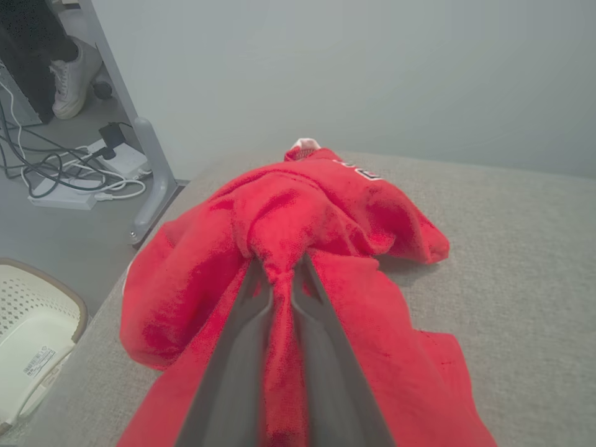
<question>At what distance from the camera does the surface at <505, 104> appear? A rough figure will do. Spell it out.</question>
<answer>Four hundred ninety-five millimetres.</answer>
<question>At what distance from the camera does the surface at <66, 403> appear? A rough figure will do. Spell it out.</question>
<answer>One hundred eighty millimetres.</answer>
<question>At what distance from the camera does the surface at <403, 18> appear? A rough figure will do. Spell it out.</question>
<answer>Four hundred twenty-eight millimetres.</answer>
